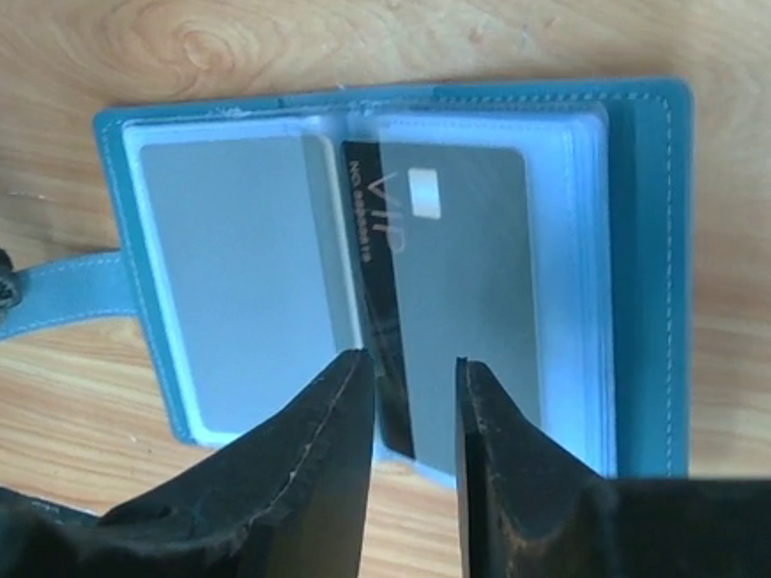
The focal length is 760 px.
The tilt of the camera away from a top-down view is 30 degrees.
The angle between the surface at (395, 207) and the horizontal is 11 degrees.
